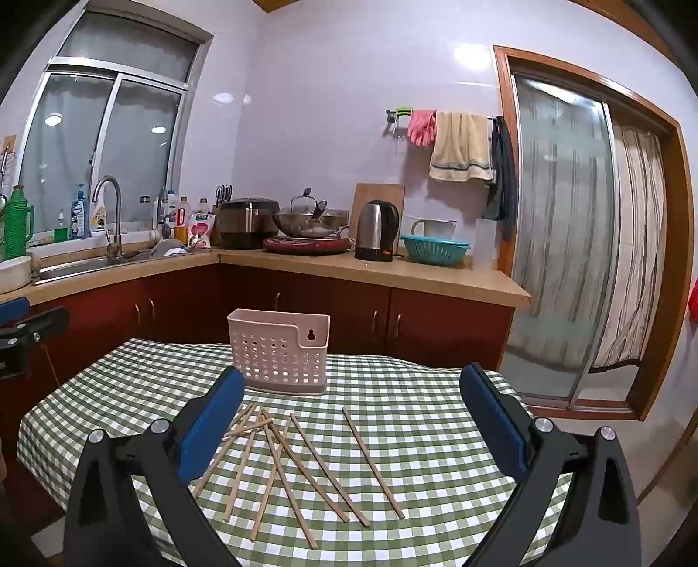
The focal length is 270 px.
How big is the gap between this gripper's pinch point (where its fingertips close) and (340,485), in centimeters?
25.8

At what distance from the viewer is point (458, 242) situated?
37.16 inches

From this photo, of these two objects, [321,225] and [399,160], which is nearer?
[321,225]

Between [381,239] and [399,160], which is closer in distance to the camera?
[381,239]

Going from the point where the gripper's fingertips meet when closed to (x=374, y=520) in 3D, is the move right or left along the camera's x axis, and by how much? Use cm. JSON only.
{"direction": "right", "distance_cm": 2.7}

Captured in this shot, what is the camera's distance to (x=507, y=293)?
2.108ft

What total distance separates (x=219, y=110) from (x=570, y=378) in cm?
295.2

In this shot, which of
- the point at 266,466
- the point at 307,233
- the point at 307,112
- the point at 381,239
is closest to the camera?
the point at 266,466

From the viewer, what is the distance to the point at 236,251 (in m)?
1.081

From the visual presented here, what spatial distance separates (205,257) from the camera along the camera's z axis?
949mm

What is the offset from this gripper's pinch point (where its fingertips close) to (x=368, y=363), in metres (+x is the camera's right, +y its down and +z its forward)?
(0.042, 0.130, 0.505)

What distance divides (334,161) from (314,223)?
1.742ft

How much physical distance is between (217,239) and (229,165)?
0.708m

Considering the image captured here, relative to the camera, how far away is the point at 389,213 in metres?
0.938

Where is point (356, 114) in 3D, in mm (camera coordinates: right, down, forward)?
(27, -990, 1236)

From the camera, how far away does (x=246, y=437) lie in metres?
0.351

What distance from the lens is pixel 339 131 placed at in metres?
1.292

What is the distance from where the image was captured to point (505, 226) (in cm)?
101.4

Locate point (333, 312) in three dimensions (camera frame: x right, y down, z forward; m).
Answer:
(-0.059, 0.061, 0.873)

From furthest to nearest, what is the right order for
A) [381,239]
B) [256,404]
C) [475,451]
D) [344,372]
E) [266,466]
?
[381,239]
[344,372]
[256,404]
[475,451]
[266,466]

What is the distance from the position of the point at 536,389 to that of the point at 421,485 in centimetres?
159.4

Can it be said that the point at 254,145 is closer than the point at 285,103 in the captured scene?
No

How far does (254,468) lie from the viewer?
0.295 m

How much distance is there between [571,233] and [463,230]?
766mm

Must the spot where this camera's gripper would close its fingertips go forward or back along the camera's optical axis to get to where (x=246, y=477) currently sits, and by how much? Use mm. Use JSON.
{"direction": "forward", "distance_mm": 144}

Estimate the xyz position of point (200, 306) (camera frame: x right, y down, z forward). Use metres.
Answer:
(-0.609, 0.049, 0.964)

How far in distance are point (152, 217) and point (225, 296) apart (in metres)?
0.774
